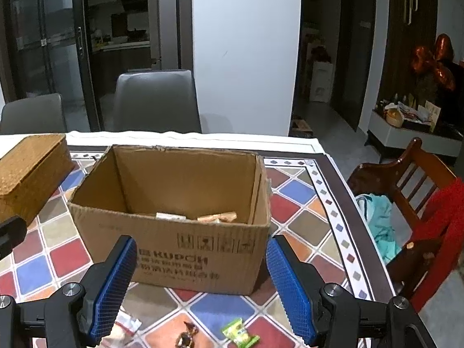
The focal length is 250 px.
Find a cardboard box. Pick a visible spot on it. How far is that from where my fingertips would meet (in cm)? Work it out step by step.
Where the fingertips would meet: pixel (203, 240), depth ≈ 12.9 cm
Cardboard box: pixel (182, 241), depth ≈ 26.5 cm
Forward = object depth - fingertip depth = 26.5 - 12.9 = 13.6 cm
Right of the fingertips ≈ -2.2 cm
Down from the fingertips ≈ 4.0 cm
Distance = √(forward² + right² + down²) = √(13.6² + (-2.2)² + 4.0²) = 14.3 cm
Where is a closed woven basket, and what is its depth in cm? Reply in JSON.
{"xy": [23, 176], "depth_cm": 42.4}
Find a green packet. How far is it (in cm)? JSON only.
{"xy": [240, 335], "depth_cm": 26.6}
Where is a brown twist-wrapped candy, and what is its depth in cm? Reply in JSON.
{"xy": [184, 342], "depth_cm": 25.4}
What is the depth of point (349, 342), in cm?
5.1
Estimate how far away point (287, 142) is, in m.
0.715
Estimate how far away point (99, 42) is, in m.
3.277
